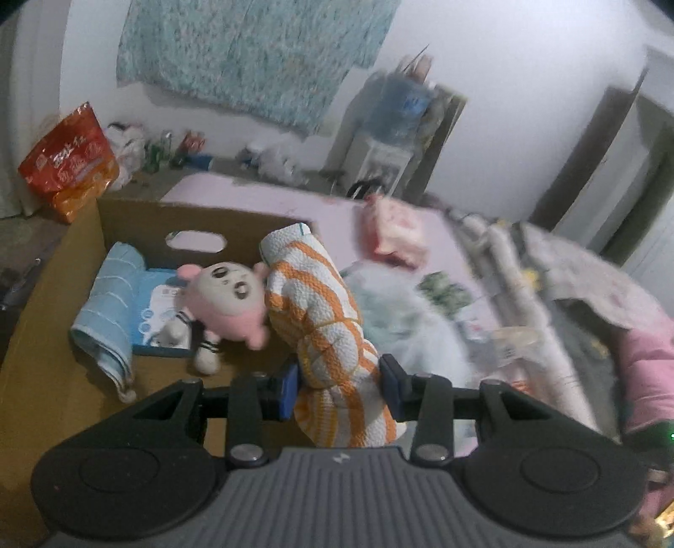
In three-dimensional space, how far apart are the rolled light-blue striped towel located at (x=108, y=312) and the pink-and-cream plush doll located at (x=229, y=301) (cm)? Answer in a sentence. In the real scene, the rolled light-blue striped towel located at (x=108, y=312) and the pink-and-cream plush doll located at (x=229, y=301) are separated by 13.4 cm, point to point.
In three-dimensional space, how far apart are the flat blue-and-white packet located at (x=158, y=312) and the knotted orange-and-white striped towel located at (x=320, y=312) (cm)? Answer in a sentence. In the real scene, the flat blue-and-white packet located at (x=158, y=312) and the knotted orange-and-white striped towel located at (x=320, y=312) are separated by 26.7 cm, point to point.
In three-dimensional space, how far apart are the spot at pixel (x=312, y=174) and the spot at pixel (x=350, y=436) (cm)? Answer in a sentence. In the real scene, the spot at pixel (x=312, y=174) and the spot at pixel (x=350, y=436) are separated by 177.8 cm, point to point.
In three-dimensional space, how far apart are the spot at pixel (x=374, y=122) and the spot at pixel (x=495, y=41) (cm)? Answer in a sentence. In the real scene, the spot at pixel (x=374, y=122) and the spot at pixel (x=495, y=41) are separated by 95.8 cm, point to point.
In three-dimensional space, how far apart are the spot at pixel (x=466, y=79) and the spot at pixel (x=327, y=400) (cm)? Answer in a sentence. In the real scene, the spot at pixel (x=466, y=79) and the spot at pixel (x=327, y=400) are separated by 194.4 cm, point to point.
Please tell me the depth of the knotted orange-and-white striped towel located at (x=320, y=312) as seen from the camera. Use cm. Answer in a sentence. The knotted orange-and-white striped towel located at (x=320, y=312) lies at roughly 13.8 cm from the camera.
